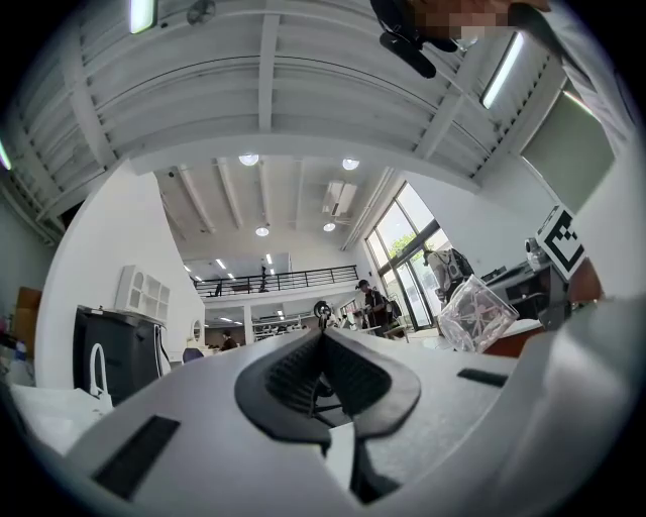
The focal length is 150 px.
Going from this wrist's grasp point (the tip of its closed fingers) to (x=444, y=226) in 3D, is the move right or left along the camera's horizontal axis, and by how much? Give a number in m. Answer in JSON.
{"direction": "right", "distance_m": 3.027}

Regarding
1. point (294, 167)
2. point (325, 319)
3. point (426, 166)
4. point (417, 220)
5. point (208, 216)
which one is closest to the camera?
point (325, 319)

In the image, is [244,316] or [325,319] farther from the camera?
[244,316]

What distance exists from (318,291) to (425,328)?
4503 mm

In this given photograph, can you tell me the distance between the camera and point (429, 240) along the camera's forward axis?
4.03 metres

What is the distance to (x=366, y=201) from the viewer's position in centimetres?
589.5

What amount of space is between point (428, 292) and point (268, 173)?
6.83 m

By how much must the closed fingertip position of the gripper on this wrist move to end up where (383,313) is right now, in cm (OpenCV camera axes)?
(101.5, 92.1, 224.4)

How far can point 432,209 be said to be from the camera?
3411 millimetres

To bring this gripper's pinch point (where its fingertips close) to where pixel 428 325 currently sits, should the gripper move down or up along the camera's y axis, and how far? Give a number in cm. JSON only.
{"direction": "down", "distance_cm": 219.0}

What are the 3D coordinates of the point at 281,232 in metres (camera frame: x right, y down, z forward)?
(-2.096, -1.175, 7.536)

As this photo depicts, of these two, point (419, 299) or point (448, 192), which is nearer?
point (448, 192)

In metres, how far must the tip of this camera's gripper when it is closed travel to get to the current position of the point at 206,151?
1.71

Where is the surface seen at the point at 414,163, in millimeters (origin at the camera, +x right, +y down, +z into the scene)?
(1178, -1186, 1584)

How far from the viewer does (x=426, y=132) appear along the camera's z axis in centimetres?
141.3

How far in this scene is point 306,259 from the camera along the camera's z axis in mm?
7467

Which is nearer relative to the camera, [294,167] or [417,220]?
[417,220]

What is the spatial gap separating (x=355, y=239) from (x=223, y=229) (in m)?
6.71

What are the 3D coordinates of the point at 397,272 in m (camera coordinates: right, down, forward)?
(2.898, 0.637, 5.480)

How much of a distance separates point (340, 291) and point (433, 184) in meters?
5.62

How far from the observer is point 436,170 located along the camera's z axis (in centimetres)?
170.0

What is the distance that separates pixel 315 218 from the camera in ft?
24.51

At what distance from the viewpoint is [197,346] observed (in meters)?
2.81

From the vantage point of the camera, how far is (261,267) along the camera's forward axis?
23.581ft

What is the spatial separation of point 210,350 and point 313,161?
21.801 feet

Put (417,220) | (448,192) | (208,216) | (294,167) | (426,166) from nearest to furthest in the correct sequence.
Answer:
(426,166) → (448,192) → (417,220) → (294,167) → (208,216)

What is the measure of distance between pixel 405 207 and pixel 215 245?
323.55 inches
